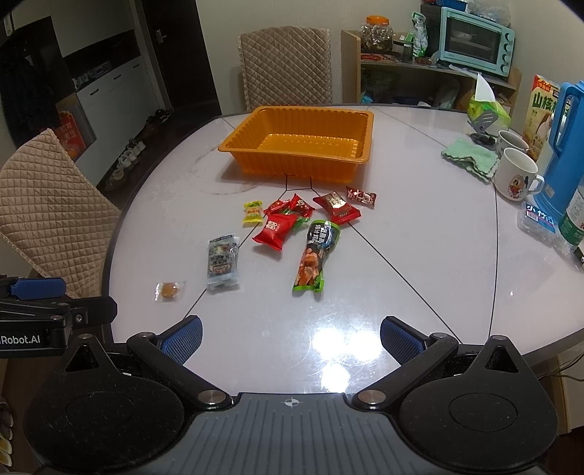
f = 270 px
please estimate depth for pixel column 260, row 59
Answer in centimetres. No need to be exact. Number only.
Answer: 106
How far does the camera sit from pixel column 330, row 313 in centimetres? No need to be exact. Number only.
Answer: 33
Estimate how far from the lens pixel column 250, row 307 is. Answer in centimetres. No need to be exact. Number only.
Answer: 35
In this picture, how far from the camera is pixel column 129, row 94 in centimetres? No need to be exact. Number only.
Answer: 208
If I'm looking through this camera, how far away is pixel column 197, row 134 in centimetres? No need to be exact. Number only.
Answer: 69
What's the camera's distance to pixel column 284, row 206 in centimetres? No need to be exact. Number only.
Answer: 42
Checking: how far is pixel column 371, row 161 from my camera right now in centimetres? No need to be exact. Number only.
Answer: 52
